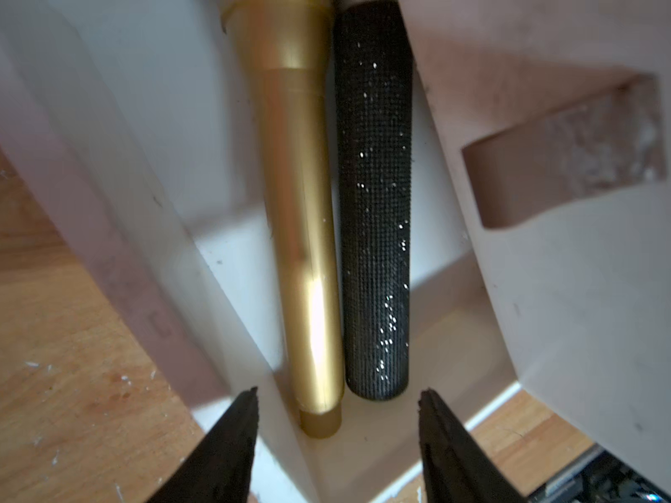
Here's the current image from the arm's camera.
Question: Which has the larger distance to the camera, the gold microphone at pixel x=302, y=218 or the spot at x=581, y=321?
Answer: the gold microphone at pixel x=302, y=218

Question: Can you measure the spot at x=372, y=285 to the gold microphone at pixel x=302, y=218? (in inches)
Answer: 2.0 inches

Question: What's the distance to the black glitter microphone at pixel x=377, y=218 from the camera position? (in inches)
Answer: 5.7 inches

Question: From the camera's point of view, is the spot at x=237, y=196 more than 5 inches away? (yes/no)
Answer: yes

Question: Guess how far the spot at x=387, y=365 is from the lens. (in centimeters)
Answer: 16.0 centimeters

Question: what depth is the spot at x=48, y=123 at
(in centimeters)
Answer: 7.6 centimeters

